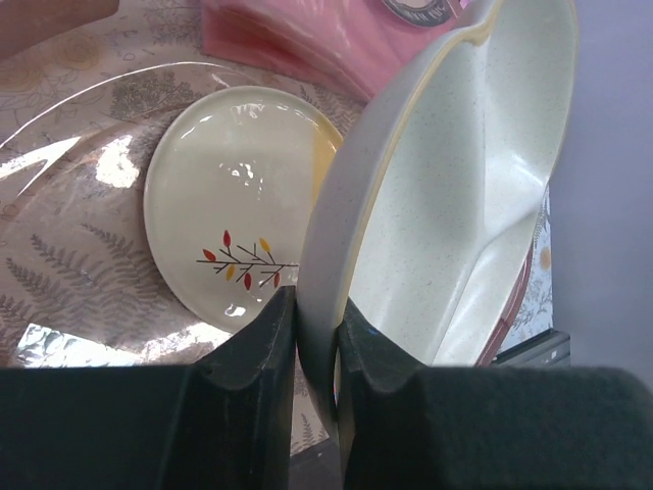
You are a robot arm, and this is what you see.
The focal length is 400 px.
Between the point at [511, 237] and the point at [257, 140], the nearer to the camera turns out to be the point at [511, 237].
Between the point at [487, 267] and the point at [395, 62], the nearer to the camera turns out to be the point at [487, 267].
Between the point at [264, 157] and the point at [318, 453], the nearer to the camera turns out to be the point at [264, 157].
In camera coordinates, the point at [541, 398] has a depth of 33 mm.
Measured in 3D, the distance from the point at [511, 237] to the point at [318, 453] is 282 mm.
